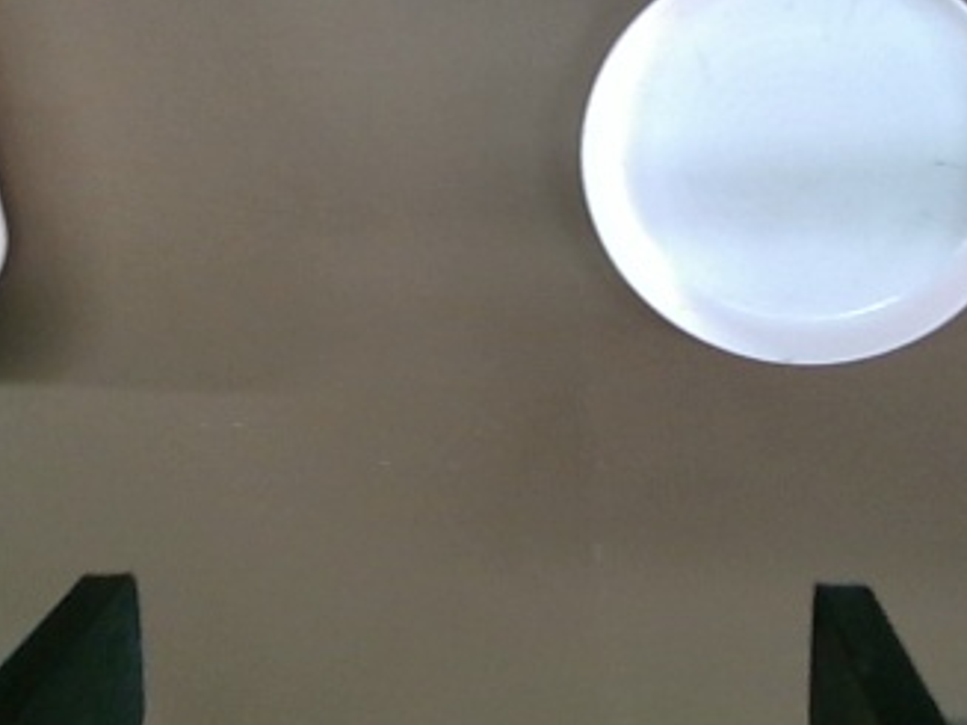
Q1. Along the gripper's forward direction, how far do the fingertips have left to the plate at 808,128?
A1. 330 mm

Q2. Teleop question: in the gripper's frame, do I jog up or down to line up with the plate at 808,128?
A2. up

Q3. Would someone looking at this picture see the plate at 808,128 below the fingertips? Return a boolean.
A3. false

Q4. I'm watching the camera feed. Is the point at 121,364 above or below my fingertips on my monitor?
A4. above

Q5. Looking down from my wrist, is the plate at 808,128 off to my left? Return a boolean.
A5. false

